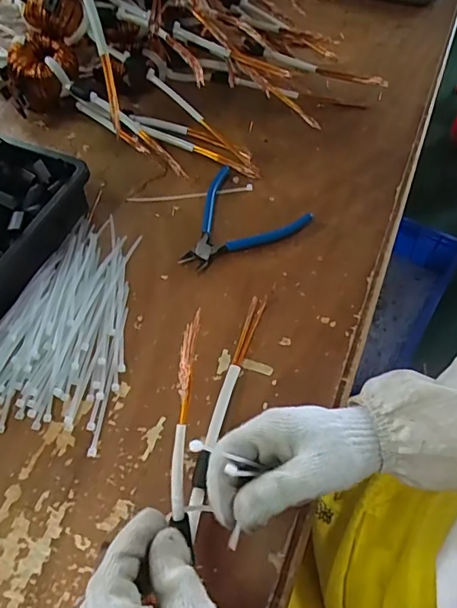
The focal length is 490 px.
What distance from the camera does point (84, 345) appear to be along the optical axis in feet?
1.57

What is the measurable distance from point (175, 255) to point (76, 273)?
0.348 ft

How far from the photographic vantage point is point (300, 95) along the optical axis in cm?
63.6

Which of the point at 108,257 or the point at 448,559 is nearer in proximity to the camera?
the point at 448,559

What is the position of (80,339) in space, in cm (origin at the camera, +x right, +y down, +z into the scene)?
(-14.4, 3.5, 48.0)

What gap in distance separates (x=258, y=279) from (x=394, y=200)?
19.3 centimetres

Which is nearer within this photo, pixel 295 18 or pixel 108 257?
pixel 108 257

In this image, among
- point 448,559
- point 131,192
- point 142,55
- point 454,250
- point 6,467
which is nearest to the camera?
point 448,559

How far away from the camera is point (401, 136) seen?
0.61 m

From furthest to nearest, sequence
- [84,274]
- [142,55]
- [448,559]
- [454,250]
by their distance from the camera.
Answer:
[454,250], [142,55], [84,274], [448,559]

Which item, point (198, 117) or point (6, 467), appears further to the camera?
point (198, 117)

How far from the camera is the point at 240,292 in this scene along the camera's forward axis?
50.2cm

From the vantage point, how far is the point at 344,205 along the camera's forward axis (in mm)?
561

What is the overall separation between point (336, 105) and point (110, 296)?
1.290 feet

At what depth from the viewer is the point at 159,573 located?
293 mm

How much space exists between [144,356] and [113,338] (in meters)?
0.04

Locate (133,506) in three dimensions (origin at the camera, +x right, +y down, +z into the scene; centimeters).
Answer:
(-7.8, 16.7, 40.8)

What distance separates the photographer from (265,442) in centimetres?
33.3

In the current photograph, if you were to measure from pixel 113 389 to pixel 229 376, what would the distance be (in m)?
0.11

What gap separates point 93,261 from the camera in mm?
530

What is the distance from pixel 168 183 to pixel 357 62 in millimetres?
365

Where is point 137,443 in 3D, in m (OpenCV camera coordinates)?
(-0.080, 0.122, 0.434)

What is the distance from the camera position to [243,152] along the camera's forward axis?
0.59 metres
